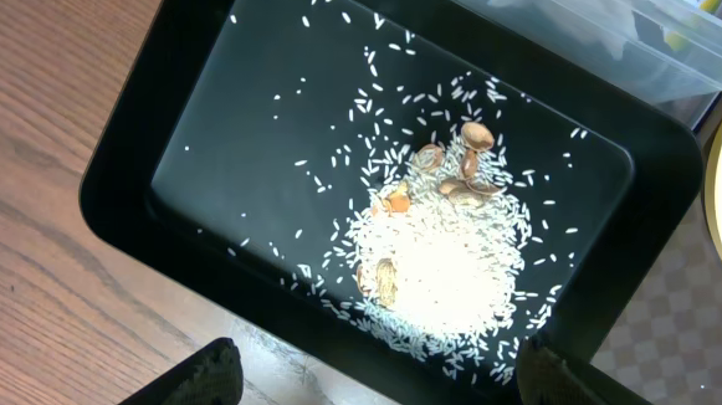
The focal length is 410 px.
The black tray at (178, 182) is positioned to the gripper's left.
